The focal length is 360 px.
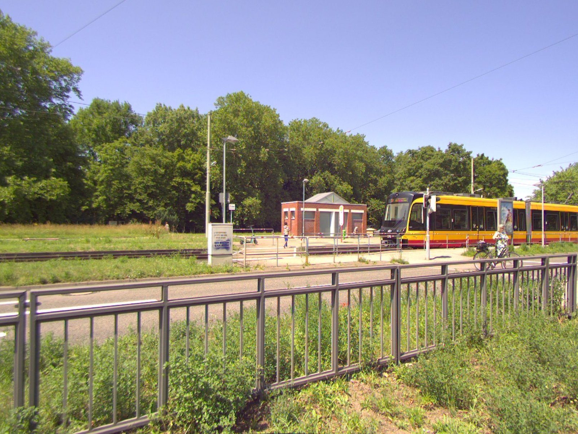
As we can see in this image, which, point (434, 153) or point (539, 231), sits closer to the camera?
point (539, 231)

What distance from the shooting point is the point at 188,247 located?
767 inches

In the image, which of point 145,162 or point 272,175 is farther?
point 272,175

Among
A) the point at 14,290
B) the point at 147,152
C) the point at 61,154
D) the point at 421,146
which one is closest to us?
the point at 14,290

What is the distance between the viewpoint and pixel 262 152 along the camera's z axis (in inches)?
2183

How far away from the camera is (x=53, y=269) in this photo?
916cm

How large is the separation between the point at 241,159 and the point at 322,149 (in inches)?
886

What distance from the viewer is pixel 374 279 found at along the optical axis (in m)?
10.1

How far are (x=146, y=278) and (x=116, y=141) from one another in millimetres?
55198

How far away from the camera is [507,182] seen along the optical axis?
7373cm

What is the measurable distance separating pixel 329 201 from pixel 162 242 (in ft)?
61.7

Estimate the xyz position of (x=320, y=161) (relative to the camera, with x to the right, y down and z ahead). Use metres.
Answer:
(6.20, -10.54, 70.85)

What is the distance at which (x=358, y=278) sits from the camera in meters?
10.3

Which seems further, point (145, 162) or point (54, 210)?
point (145, 162)

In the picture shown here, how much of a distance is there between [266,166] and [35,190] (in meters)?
33.0

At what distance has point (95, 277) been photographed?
30.7 ft

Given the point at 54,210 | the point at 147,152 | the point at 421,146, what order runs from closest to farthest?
the point at 54,210 < the point at 147,152 < the point at 421,146

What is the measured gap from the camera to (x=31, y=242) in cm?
1703

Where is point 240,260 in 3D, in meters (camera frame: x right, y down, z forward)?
(-1.73, 1.48, 12.50)

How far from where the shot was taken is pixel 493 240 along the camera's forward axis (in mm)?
12773

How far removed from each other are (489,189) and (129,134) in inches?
2520

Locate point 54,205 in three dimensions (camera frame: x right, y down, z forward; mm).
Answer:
(-25388, -1216, 38398)

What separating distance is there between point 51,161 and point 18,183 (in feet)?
20.2
